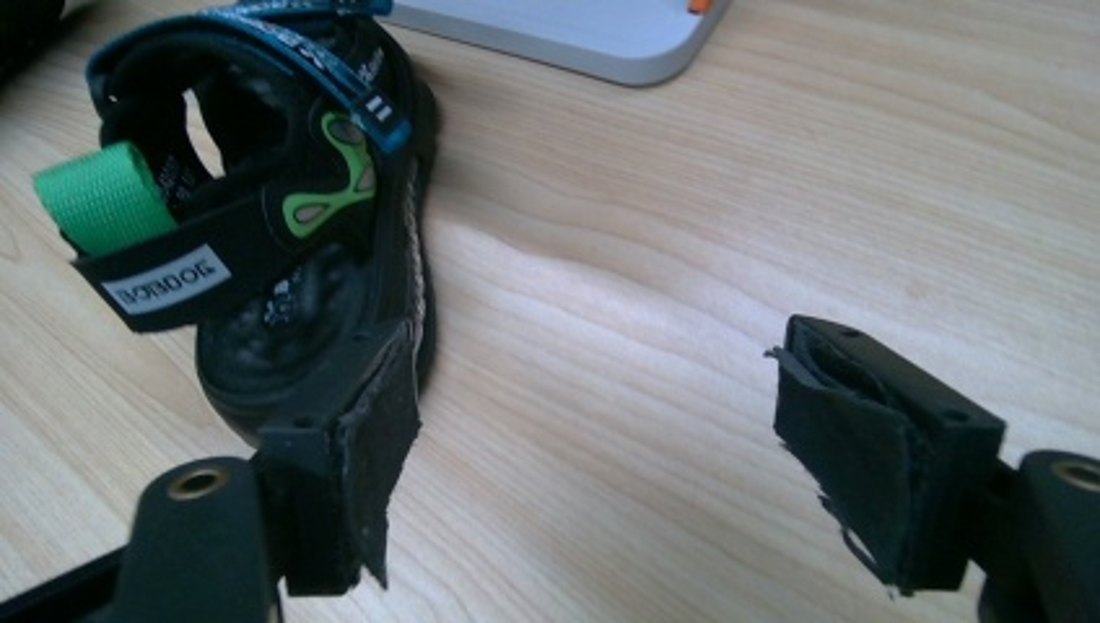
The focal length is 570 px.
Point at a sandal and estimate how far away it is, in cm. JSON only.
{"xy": [268, 253], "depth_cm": 13.2}
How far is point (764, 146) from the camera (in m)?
0.200
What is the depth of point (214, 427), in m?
0.190
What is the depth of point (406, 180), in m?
0.197
